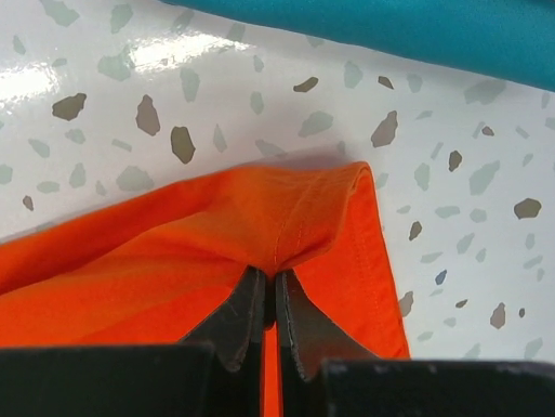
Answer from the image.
What's the distance to pixel 238,347 from the camera position? Measure in centimetres. Leave out the unit.
=> 7.5
How far does the camera sit from pixel 104,217? Measure in centimetres. Leave out the unit.
=> 23.3
Compute the depth of pixel 16,214 in camera coordinates. Measure in centimetres. Leave out the unit.
=> 23.4
How far would I have to move to get from pixel 104,217 to pixel 238,347 in a straight line? Measure in centimetres. Leave out the unit.
=> 18.2
How far away does pixel 481,47 sit from the point where this was shot? Measure in centimetres. Leave out the unit.
=> 17.2
